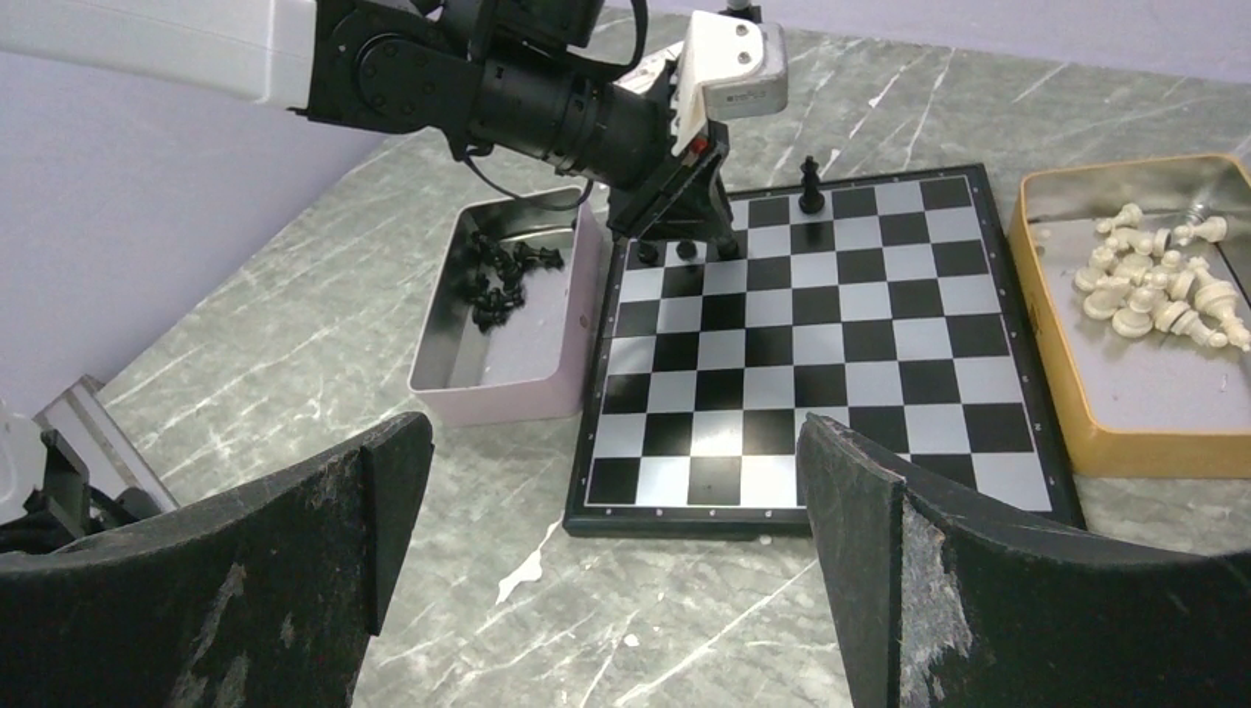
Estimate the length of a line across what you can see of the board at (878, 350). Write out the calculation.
Real size ≈ 27.9 cm
Opposite edges: (595, 358), (1034, 346)
Size in the image = √((1034 − 595)² + (358 − 346)²) = 439 px
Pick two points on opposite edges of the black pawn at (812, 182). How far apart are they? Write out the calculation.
Real size ≈ 4.3 cm
Opposite edges: (812, 157), (812, 213)
Size in the image = 213 − 157 = 56 px
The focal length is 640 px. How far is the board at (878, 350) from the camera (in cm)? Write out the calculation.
Depth = focal length × real size ÷ size in the image = 640 × 27.9 ÷ 439 = 40.7 cm
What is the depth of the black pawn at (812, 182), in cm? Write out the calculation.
Depth = focal length × real size ÷ size in the image = 640 × 4.3 ÷ 56 = 49.1 cm
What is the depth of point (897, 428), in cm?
37.1
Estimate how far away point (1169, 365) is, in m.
0.366
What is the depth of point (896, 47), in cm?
60.3
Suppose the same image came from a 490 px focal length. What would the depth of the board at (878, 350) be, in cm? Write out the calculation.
Depth = focal length × real size ÷ size in the image = 490 × 27.9 ÷ 439 = 31.1 cm
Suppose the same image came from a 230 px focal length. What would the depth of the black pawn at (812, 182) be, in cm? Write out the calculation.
Depth = focal length × real size ÷ size in the image = 230 × 4.3 ÷ 56 = 17.7 cm
